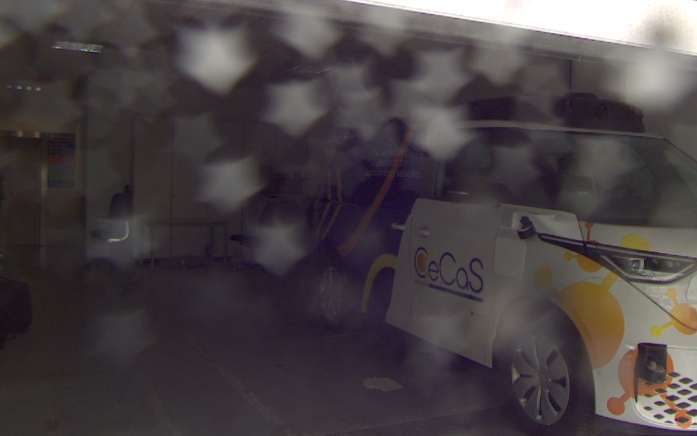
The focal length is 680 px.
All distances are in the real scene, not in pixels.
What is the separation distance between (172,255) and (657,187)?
27.8 feet

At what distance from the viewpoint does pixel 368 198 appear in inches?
230

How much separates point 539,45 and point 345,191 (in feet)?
16.8

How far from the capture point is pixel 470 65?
1.15 meters

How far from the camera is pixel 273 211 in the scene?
37.9ft

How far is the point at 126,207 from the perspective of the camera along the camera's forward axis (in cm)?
1170

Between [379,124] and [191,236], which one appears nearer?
[379,124]

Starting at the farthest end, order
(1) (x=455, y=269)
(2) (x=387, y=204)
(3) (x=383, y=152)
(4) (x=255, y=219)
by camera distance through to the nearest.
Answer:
(4) (x=255, y=219) > (2) (x=387, y=204) > (1) (x=455, y=269) > (3) (x=383, y=152)

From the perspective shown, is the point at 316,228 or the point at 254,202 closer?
the point at 316,228

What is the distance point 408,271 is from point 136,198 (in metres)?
7.41

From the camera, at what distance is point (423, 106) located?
1.07 meters

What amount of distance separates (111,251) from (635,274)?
363 inches

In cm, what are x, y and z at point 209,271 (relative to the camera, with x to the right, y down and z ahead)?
(-235, 86, 1185)

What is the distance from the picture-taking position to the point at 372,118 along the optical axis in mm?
1069

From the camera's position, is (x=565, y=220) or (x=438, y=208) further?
(x=438, y=208)

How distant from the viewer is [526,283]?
3878mm

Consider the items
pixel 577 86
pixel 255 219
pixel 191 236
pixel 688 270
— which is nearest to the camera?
pixel 577 86

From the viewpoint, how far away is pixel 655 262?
351 cm

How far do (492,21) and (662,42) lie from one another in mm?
386

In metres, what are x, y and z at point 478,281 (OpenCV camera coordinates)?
(0.83, 0.38, 4.32)

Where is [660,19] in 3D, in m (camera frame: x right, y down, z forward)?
(0.57, -0.35, 1.20)

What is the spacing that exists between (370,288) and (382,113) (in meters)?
4.79

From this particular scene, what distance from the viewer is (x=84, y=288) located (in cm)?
1147
